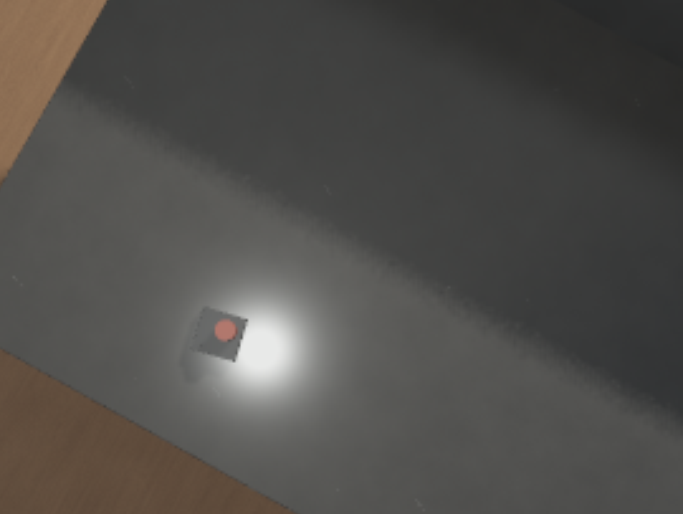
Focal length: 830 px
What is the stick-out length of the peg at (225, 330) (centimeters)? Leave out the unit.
2.8

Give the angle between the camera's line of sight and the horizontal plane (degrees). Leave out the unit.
82

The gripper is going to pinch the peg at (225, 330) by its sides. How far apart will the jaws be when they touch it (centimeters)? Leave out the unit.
2.8

